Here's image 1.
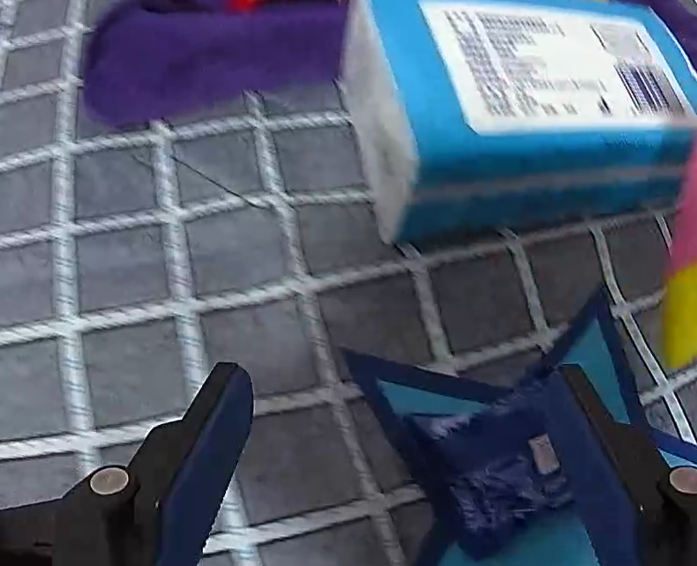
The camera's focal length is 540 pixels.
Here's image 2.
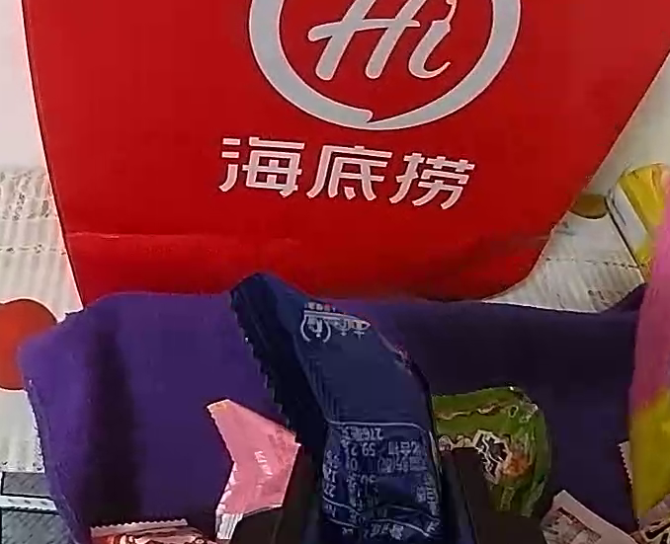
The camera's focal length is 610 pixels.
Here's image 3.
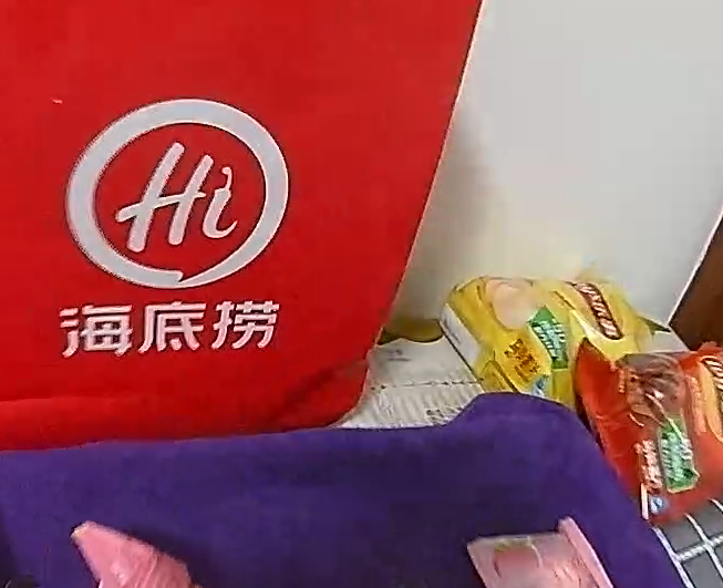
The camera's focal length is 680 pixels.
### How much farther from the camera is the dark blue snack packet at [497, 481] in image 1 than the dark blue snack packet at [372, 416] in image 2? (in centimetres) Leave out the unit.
6.7

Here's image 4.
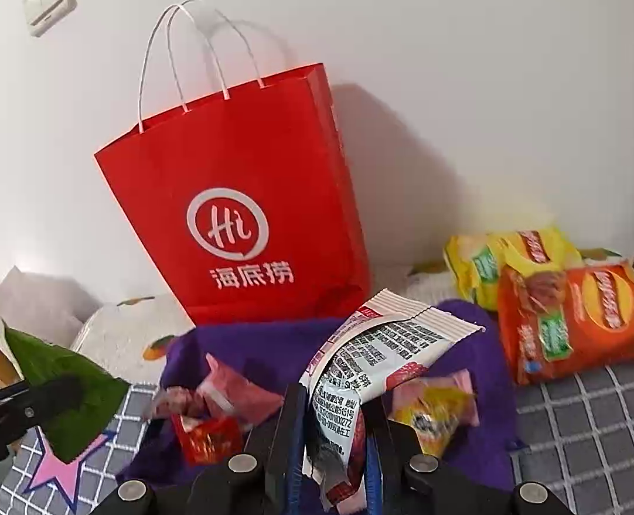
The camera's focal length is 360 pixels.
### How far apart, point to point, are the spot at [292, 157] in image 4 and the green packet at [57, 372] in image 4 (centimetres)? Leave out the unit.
23.6

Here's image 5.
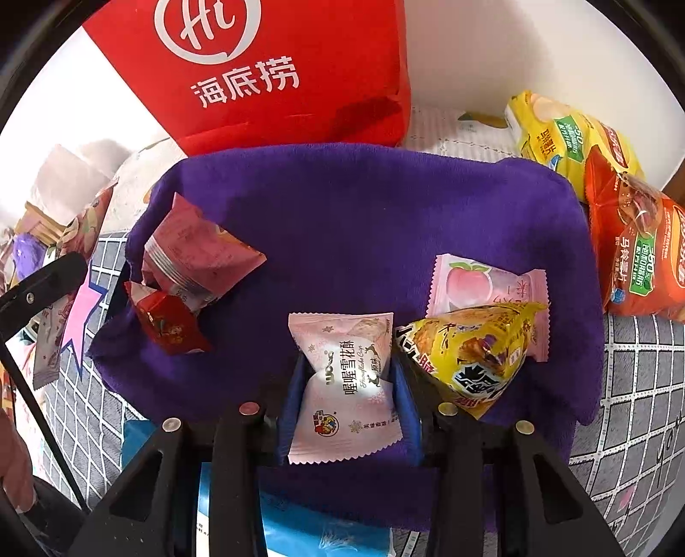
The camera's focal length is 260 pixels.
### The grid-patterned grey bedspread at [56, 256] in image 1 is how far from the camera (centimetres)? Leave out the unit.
18.0

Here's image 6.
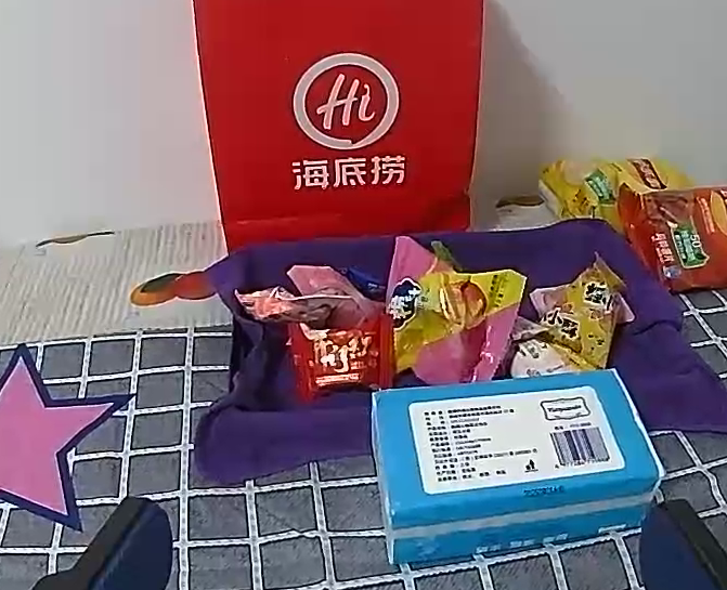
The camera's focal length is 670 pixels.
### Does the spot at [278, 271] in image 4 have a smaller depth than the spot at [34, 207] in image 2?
No

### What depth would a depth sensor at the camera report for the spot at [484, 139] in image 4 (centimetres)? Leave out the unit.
38.4

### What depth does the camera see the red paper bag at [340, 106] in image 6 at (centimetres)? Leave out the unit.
52.4

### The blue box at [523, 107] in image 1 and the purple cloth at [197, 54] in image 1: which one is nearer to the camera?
blue box

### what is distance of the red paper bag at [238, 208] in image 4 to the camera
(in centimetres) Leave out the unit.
32.8

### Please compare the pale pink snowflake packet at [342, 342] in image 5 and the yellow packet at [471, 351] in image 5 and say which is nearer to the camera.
yellow packet

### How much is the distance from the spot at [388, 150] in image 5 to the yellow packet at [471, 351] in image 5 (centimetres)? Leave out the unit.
13.4

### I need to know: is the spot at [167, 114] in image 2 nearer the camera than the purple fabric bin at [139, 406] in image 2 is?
Yes

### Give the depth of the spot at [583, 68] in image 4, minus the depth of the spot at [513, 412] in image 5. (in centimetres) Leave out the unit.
19.0

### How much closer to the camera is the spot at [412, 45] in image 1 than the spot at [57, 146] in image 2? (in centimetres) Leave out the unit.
2.7

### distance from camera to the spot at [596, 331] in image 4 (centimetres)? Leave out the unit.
26.0

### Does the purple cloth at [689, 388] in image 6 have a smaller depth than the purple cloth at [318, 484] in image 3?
No

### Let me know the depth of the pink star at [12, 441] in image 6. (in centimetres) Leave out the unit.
43.2

